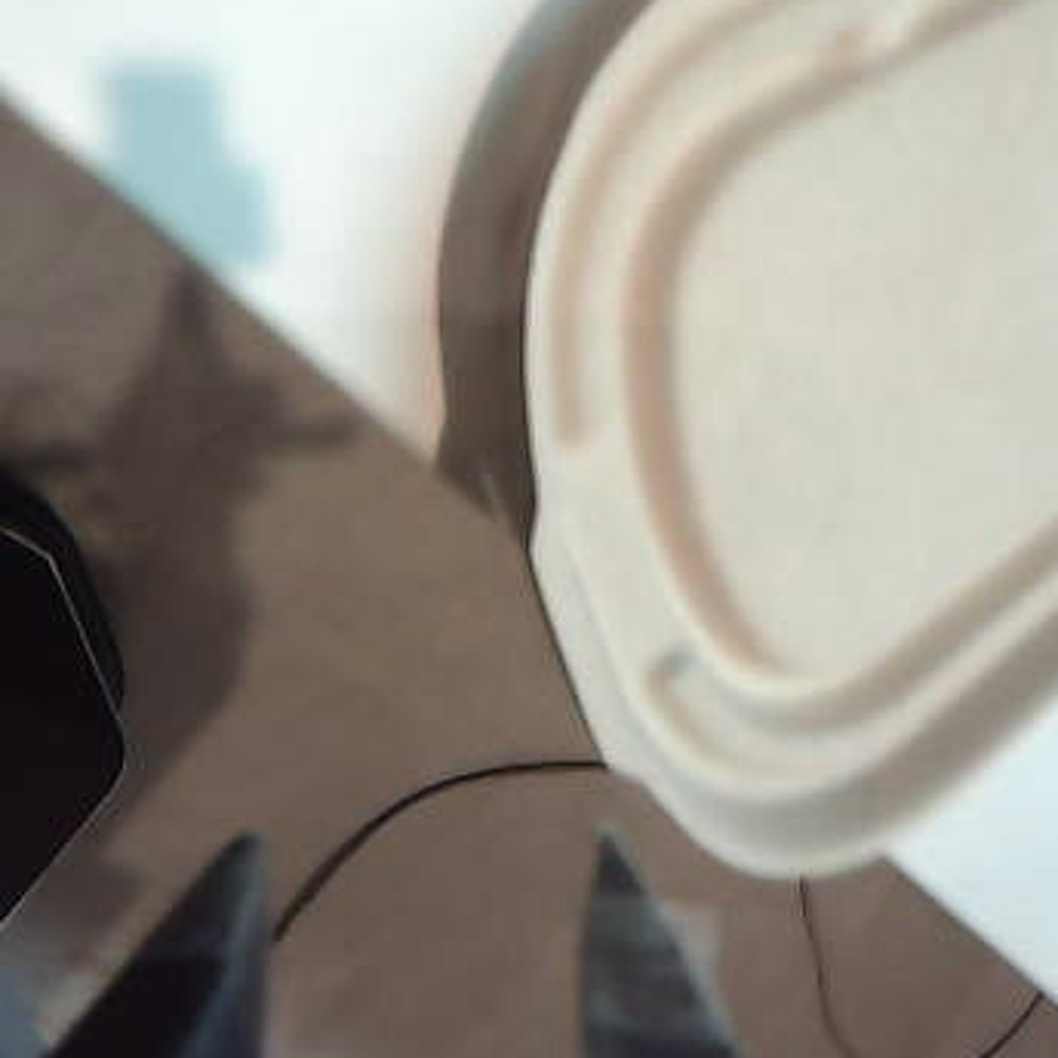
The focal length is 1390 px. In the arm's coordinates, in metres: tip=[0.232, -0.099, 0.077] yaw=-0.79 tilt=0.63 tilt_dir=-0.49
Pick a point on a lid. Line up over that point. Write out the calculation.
Lid: pixel (1038, 179)
Where the gripper would land: (163, 568)
Error right in the image ≈ 0.115 m
Error up in the image ≈ 0.028 m
Image right, in the arm's axes = (cos(yaw), sin(yaw)) = (cos(-0.79), sin(-0.79)) = (0.704, -0.710)
Image up, in the arm's axes = (-sin(yaw), cos(yaw)) = (0.710, 0.704)
Move = error right × image right + error up × image up = 0.115 × (0.704, -0.710) + 0.028 × (0.710, 0.704) = (0.101, -0.062) m
Target = tip + move = (0.232, -0.099) + (0.101, -0.062) = (0.333, -0.161) m
Length of the move = √(0.101² + (-0.062)²) = 0.119 m
Lined up before moving (within 0.02 m)? 0.119 ≥ 0.02, so no
